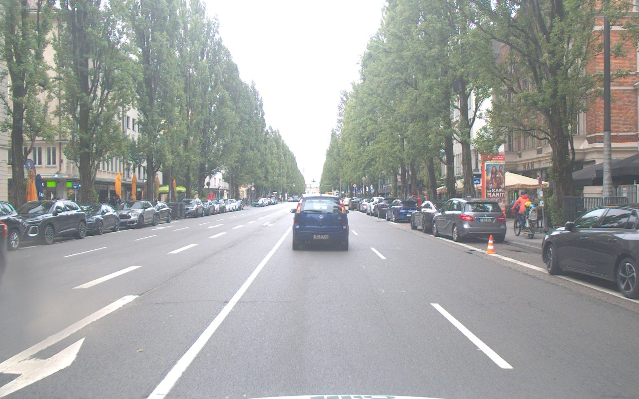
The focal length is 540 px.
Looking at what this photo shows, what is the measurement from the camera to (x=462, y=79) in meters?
35.9

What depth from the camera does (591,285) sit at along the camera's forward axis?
9.76 m

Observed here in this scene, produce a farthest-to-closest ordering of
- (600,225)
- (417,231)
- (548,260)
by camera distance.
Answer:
1. (417,231)
2. (548,260)
3. (600,225)

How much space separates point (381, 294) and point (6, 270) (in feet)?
19.7

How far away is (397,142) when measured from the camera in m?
56.7

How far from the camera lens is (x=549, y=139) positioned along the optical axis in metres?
23.6

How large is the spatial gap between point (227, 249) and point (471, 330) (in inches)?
429

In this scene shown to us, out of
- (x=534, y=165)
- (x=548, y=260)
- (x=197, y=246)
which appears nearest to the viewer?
(x=548, y=260)

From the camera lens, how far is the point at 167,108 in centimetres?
5324

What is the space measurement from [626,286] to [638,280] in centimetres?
32

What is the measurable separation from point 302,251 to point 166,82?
42409mm

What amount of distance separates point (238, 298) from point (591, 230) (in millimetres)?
6416

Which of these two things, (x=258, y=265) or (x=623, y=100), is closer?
(x=258, y=265)

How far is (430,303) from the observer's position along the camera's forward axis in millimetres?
7897

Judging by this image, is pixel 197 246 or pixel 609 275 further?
pixel 197 246

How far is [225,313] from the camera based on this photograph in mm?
7027

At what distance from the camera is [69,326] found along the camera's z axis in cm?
650

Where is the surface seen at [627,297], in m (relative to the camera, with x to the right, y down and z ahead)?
(4.82, 1.54, 8.55)

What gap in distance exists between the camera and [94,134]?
3788 cm

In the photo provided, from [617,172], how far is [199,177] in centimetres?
6205

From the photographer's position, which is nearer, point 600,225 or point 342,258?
point 600,225

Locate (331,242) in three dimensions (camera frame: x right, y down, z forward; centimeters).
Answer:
(19, 125, 1523)

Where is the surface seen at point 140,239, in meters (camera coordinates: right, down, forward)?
(-7.38, 1.66, 21.57)
